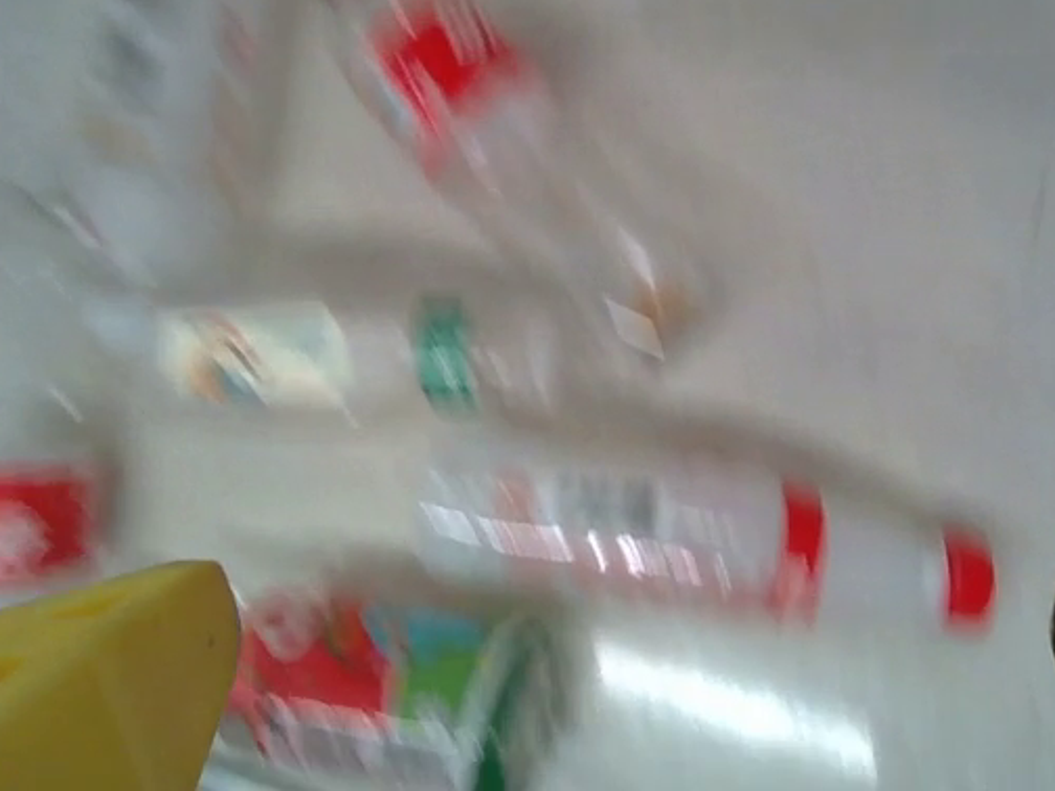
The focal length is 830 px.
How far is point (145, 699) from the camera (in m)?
0.078
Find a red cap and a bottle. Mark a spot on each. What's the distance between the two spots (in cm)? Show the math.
Red cap: pixel (970, 593), depth ≈ 28.1 cm
Bottle: pixel (710, 530), depth ≈ 28.0 cm
Difference across the image ≈ 9.3 cm
Depth difference = 28.1 - 28.0 = 0.1 cm
Straight-line distance = √(difference across the image² + depth difference²) = √(9.3² + 0.1²) = 9.3 cm
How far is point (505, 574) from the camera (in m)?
0.292
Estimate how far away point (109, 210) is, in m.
0.326
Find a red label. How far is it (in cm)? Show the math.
Pixel: (32, 517)
Opposite edges: (32, 471), (32, 580)
Size in the image = 580 - 471 = 109 px
Actual size ≈ 4.5 cm
Depth = focal length · actual size / size in the image = 830 · 4.5 / 109 = 34.3 cm
